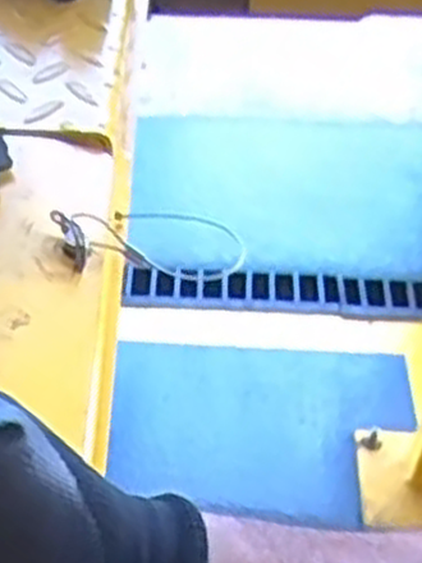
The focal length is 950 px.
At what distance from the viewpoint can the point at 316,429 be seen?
1907mm

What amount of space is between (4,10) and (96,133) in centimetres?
15.0

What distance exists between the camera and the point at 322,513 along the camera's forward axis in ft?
6.067

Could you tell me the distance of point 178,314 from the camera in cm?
213.9

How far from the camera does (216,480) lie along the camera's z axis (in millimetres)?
1806

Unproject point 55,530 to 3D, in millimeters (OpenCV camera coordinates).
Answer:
(-46, 73, 276)

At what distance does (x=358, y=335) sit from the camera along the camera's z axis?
2.112 m

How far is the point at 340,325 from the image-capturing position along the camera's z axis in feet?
6.918

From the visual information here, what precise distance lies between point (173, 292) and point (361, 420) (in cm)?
49.8

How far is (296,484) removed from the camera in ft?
6.067

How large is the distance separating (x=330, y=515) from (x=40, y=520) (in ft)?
5.423

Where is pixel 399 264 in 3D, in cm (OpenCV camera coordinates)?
(45.1, -4.1, 235.5)

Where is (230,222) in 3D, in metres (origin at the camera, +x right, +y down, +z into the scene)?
(0.046, -0.144, 2.337)

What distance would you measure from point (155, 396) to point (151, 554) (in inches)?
62.17

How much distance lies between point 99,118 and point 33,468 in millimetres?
295

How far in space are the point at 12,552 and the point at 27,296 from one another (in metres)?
0.180

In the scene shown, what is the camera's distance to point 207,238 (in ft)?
7.506

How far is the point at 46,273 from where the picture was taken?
1.470 ft
